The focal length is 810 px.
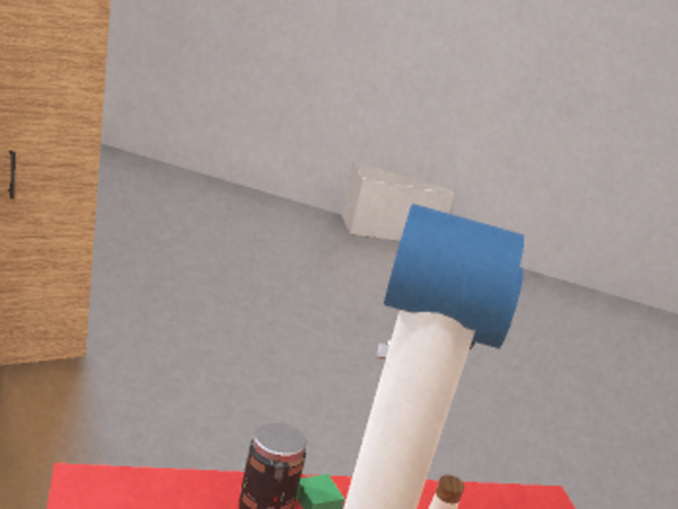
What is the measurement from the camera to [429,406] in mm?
549

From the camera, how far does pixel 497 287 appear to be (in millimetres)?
508

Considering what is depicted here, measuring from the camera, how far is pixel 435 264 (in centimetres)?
51.1

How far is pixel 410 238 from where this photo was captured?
0.52 meters

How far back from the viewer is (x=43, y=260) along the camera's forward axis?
2.37 metres

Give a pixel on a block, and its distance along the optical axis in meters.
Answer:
(320, 496), 1.132 meters

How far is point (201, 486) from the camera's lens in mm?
1144

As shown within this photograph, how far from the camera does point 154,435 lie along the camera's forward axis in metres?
2.28

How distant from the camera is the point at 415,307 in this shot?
52.8 cm

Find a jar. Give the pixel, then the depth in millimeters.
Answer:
[271,474], 1054 millimeters
